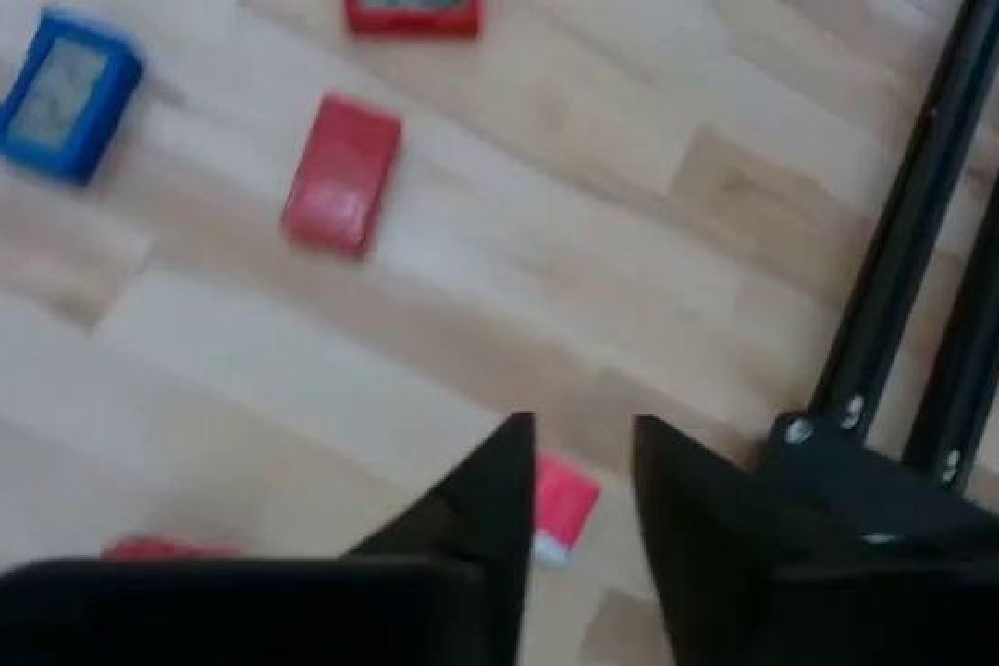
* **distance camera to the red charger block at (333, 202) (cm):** 25.1
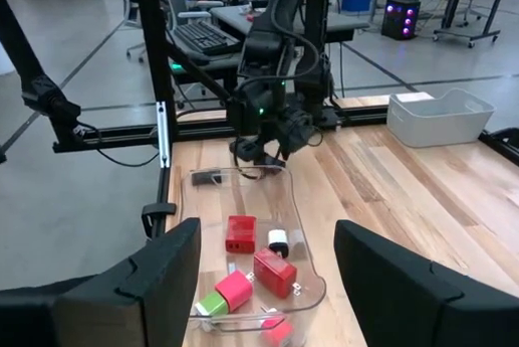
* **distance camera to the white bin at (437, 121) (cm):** 70.9
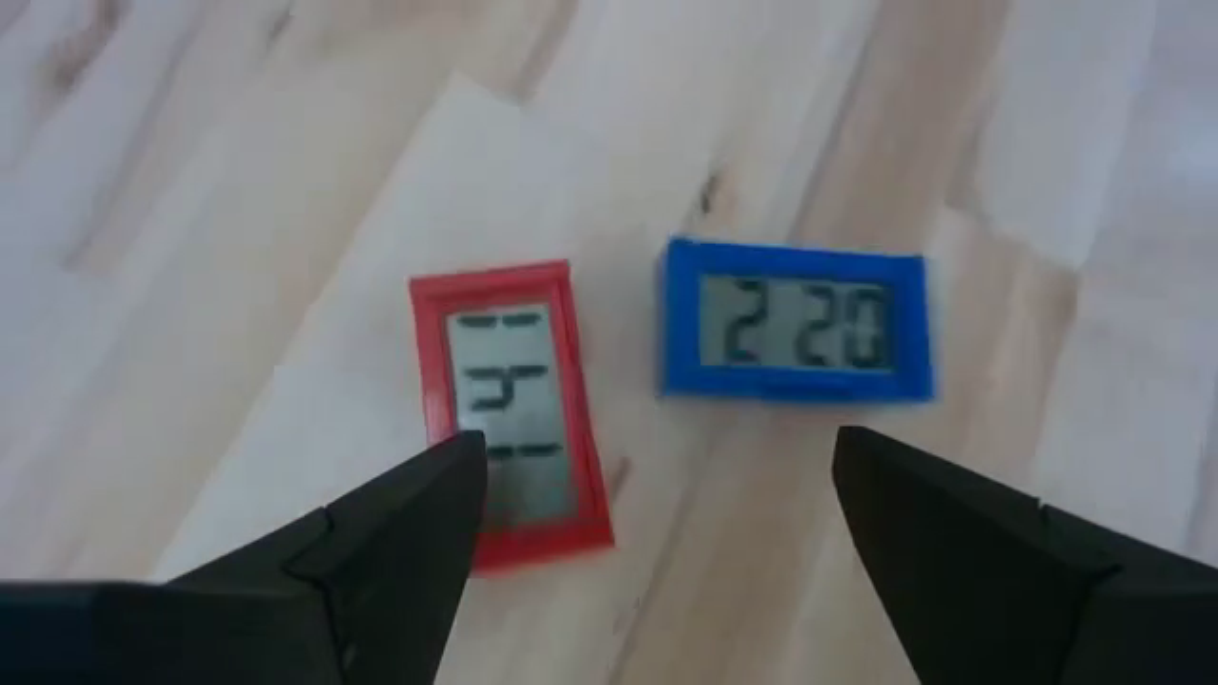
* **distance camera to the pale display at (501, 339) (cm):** 13.7
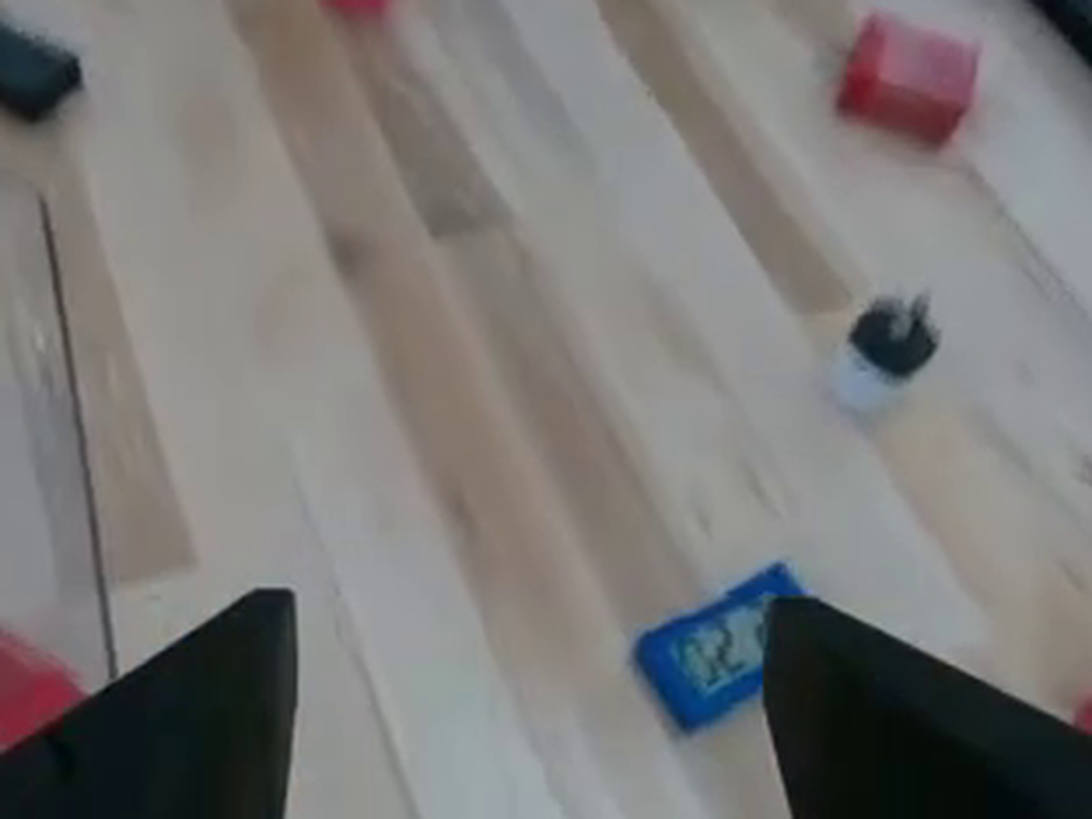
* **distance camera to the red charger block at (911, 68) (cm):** 52.9
